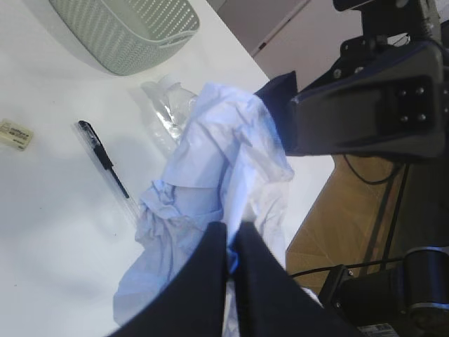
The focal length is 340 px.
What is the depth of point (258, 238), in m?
0.106
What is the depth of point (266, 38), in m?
1.638
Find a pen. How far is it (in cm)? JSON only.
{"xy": [86, 128], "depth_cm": 42.4}
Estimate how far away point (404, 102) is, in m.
0.158
